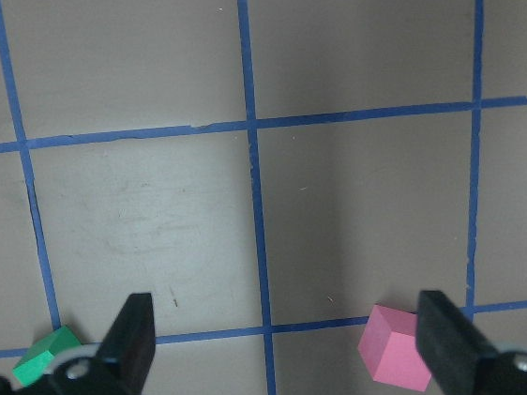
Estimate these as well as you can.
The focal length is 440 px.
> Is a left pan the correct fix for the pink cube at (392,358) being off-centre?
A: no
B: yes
A: no
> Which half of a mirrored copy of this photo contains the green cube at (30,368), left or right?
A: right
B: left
A: right
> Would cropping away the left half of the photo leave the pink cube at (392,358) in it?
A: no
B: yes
B: yes
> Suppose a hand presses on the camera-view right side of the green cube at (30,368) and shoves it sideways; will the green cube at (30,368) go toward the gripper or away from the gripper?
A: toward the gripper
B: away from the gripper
B: away from the gripper
